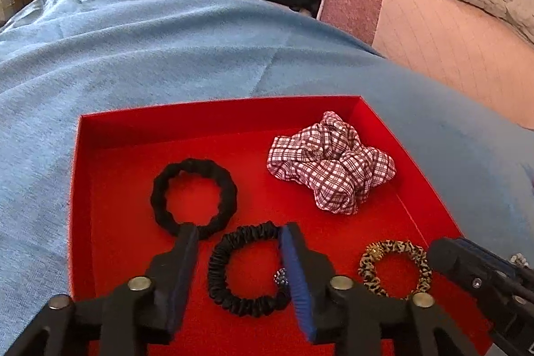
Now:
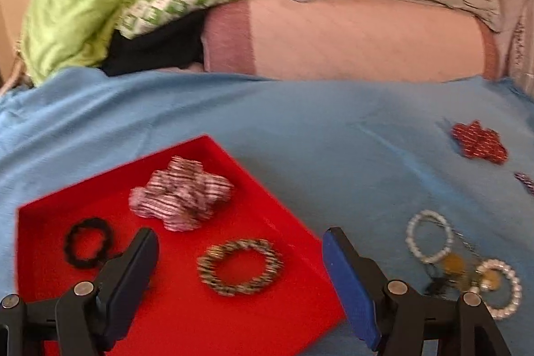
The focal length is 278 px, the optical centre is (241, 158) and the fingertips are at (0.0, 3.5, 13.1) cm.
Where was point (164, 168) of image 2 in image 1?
[322, 123]
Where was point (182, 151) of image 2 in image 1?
[336, 107]
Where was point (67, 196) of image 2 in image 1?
[158, 117]
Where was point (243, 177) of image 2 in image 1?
[407, 164]
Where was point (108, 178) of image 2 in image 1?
[222, 110]
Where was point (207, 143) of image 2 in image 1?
[362, 107]
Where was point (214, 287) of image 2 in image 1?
[379, 295]
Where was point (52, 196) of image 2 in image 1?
[135, 111]
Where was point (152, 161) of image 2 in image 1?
[291, 106]
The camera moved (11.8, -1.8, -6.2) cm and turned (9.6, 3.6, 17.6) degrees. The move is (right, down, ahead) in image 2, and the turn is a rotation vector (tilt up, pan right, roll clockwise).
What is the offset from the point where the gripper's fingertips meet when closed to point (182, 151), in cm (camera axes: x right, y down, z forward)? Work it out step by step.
Match in image 1: (336, 107)
Lens distortion: small
Corrected for the turn = (336, 107) rotated by (-9.6, -3.6, -17.6) degrees = (303, 131)
Disparity in x = 303 − 182 = 121 px
Pixels from centre = 303 − 241 = 62 px
Depth = (focal length × move right − pixels from centre × move ahead) ÷ disparity = (278 × 11.8 − 62 × (-6.2)) ÷ 121 = (3280.4 − (-384.4)) ÷ 121 = 3664.8 ÷ 121 = 30.3 cm
Right of the camera = (x − centre x) × depth ÷ focal length = (182 − 241) × 30.3 ÷ 278 = -6.4 cm
Down from the camera = (y − centre y) × depth ÷ focal length = (151 − 158) × 30.3 ÷ 278 = -0.8 cm
From the fingertips = (right, down, depth) − fingertips = (-6.4, -0.8, 30.3) − (0.0, 3.5, 13.1) = (-6.4, -4.3, 17.2) cm
If I closed now, would that point be between the fingertips? no
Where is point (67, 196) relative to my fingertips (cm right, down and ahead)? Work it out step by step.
Match in image 1: (158, 117)
Lens distortion: too large to triangulate
Depth by eye ≈ 24.7 cm
Right of the camera ≈ -18.2 cm
Down from the camera ≈ 3.9 cm
From the fingertips = (right, down, depth) − fingertips = (-18.2, 3.9, 24.7) − (0.0, 3.5, 13.1) = (-18.2, 0.4, 11.6) cm
If I closed now, would that point be between the fingertips? no
